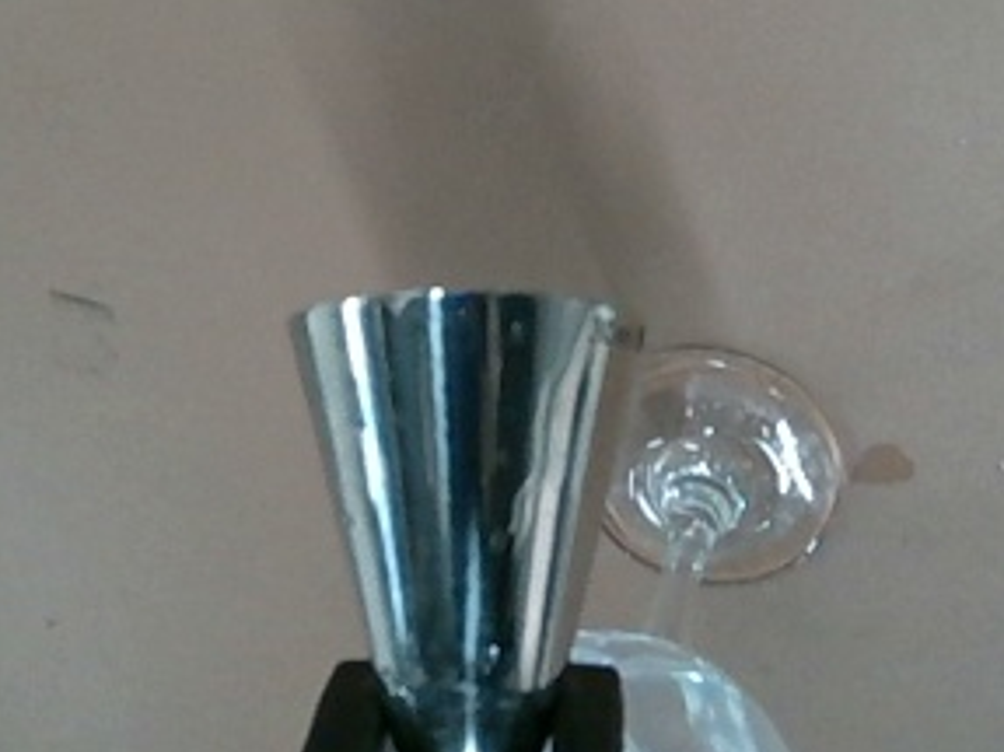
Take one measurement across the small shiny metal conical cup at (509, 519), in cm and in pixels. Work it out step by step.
True span: about 4.3 cm
Edges: (454, 290), (549, 684)
Span in the image = sqrt((549 - 454)^2 + (684 - 290)^2) = 405 px
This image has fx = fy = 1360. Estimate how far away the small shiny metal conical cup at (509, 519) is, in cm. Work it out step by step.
Distance from the camera = focal length * true span / span in the image = 1360 * 4.3 / 405 = 14.4 cm
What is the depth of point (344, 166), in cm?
34.8
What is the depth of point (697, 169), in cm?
32.5
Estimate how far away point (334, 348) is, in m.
0.14
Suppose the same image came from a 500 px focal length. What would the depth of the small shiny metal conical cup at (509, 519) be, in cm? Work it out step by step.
Distance from the camera = focal length * true span / span in the image = 500 * 4.3 / 405 = 5.3 cm
